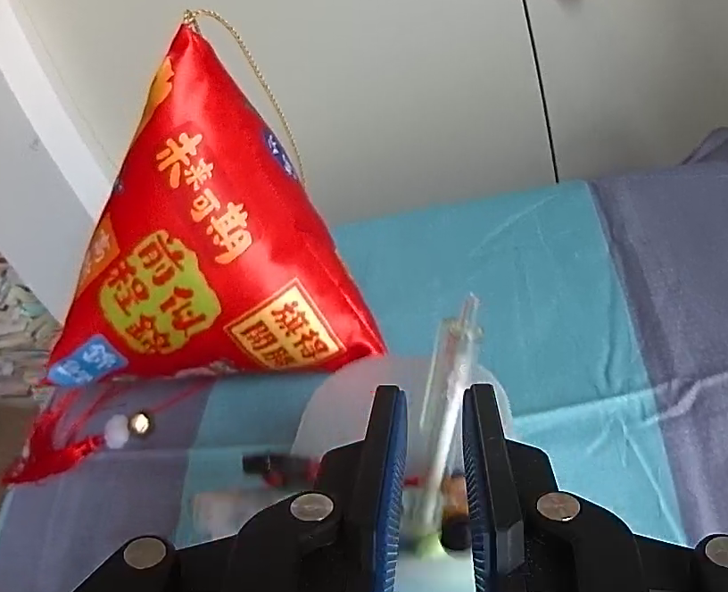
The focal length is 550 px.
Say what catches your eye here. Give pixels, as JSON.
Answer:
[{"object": "cup", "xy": [344, 408]}]

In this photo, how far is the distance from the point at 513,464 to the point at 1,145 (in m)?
0.702

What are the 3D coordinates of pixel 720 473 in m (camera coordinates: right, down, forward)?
(0.150, 0.080, 0.192)

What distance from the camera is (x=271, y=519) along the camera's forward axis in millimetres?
81

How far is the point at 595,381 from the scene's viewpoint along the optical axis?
248 mm

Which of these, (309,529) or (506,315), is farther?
(506,315)

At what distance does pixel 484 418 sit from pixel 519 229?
0.256m

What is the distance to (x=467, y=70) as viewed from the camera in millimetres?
505

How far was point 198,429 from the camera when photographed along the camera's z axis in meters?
0.318

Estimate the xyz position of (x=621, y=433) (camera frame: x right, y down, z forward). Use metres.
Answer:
(0.115, 0.064, 0.225)

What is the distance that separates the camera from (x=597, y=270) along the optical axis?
11.61 inches

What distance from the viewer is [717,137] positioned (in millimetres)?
364

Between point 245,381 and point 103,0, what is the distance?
447mm

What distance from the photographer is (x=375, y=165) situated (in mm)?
603

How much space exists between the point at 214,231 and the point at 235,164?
0.035m

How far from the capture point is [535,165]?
0.574m

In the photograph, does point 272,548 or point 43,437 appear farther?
point 43,437

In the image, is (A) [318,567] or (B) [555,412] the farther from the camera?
(B) [555,412]
